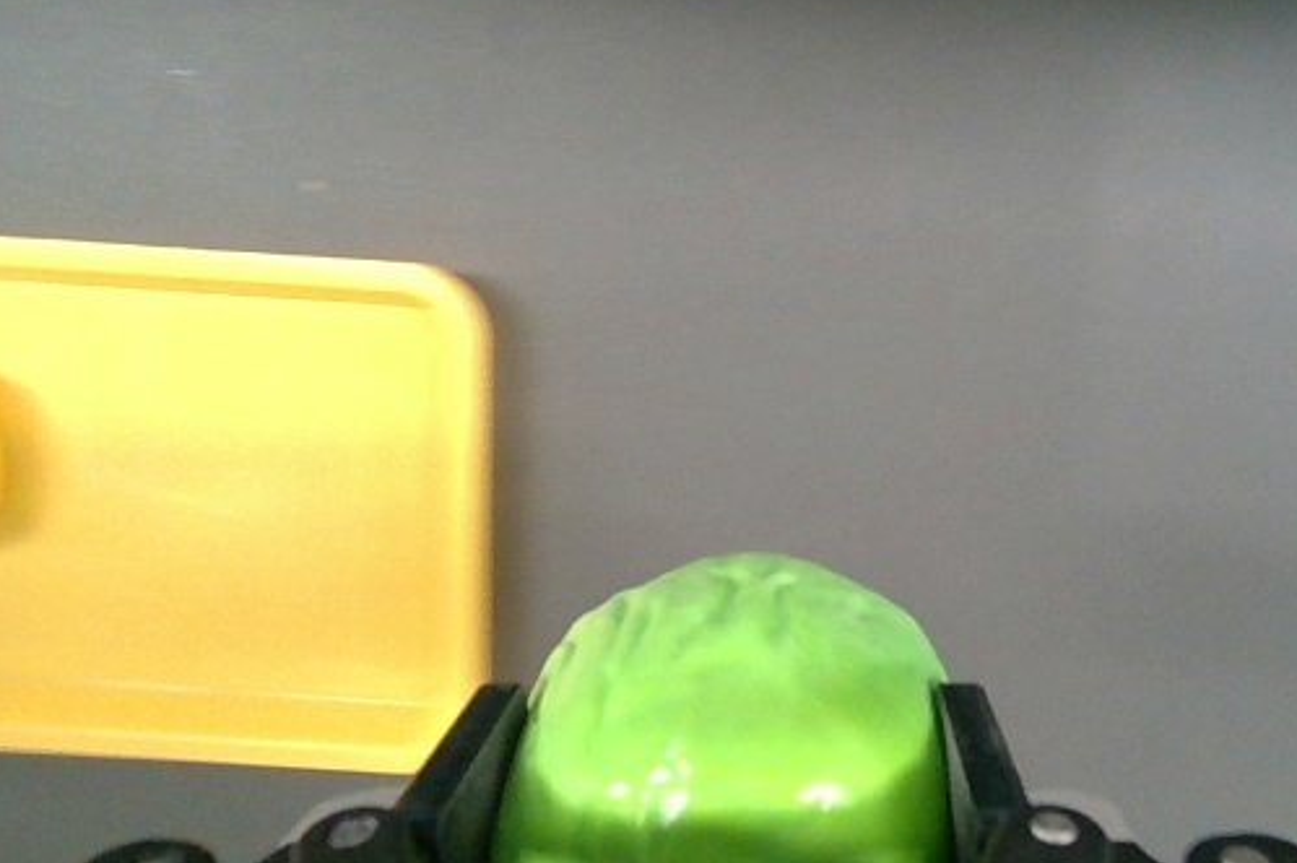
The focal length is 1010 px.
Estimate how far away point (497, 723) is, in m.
0.14
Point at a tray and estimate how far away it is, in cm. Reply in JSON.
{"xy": [222, 539], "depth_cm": 51.9}
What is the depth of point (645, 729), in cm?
13.6
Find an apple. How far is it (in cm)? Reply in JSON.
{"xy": [710, 762], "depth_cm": 13.0}
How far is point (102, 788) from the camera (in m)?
0.54
